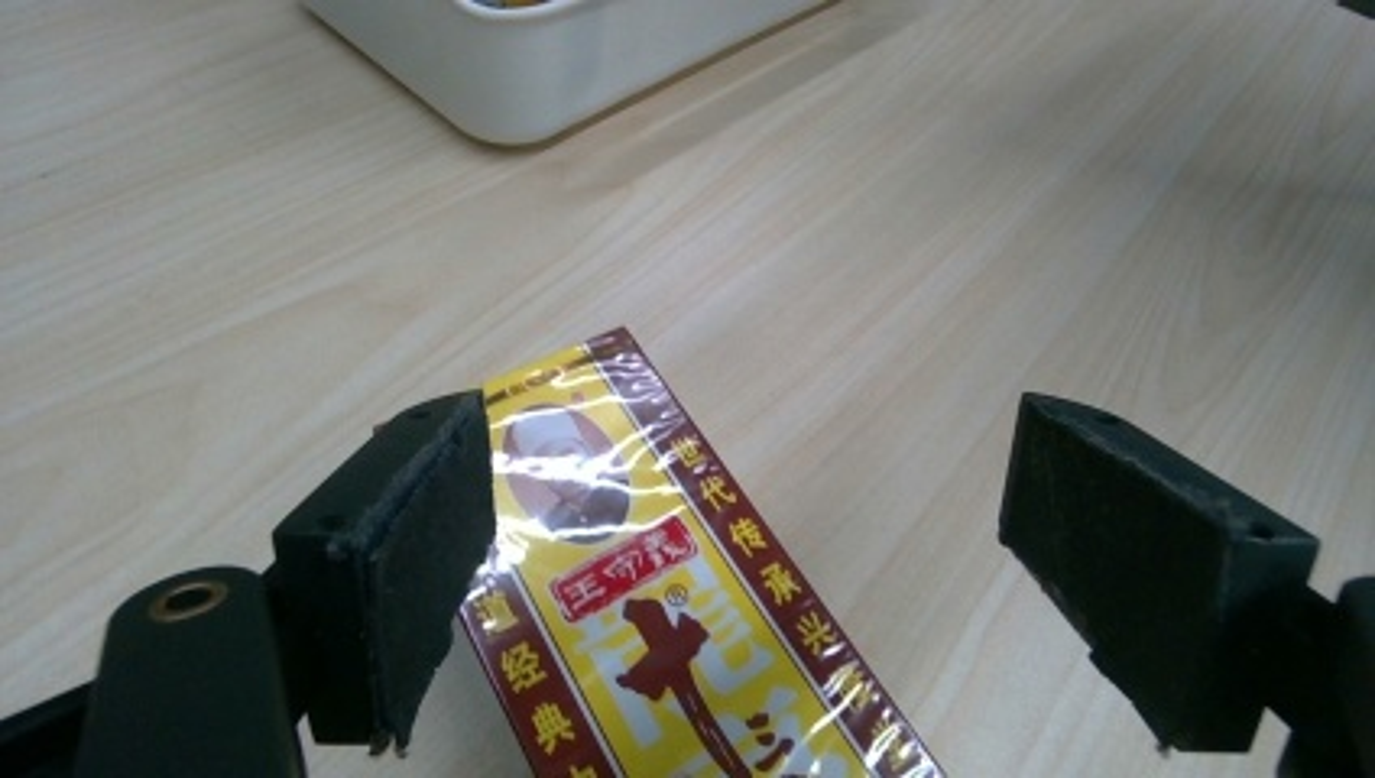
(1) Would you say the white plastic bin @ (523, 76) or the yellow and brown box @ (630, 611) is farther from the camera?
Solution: The white plastic bin lies farther out.
